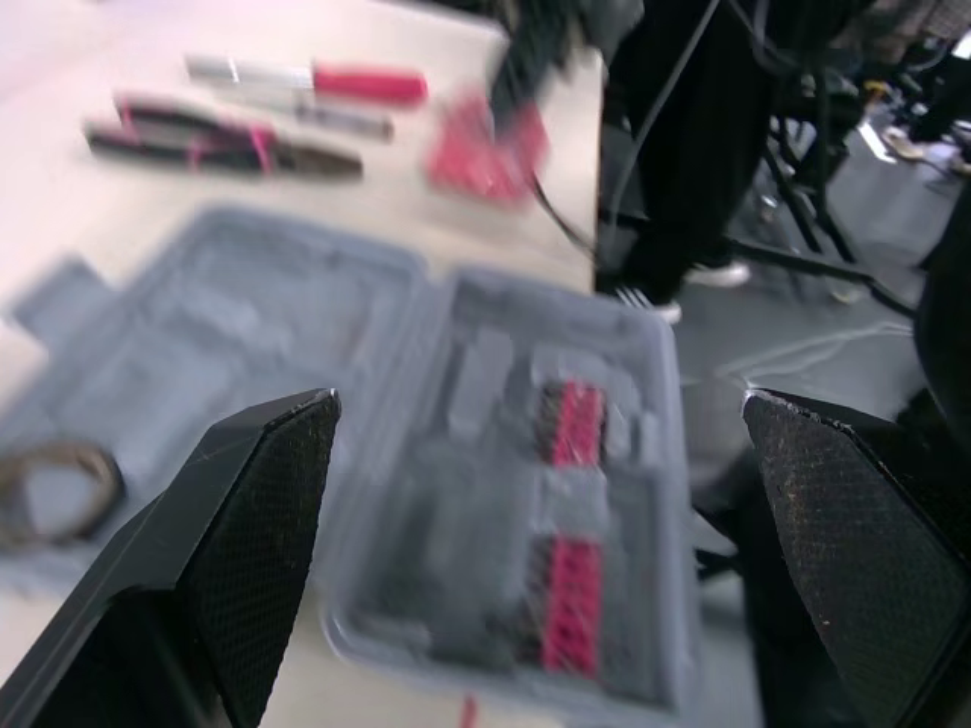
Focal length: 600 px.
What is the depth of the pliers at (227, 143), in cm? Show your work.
Actual span ≈ 16.1 cm
Endpoints: (113, 124), (361, 167)
Span in the image = √((361 − 113)² + (167 − 124)²) = 252 px
Distance = focal length × actual span ÷ span in the image = 600 × 16.1 ÷ 252 = 38.3 cm
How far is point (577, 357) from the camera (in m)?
0.281
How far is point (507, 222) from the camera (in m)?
0.385
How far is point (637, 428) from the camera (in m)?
0.267
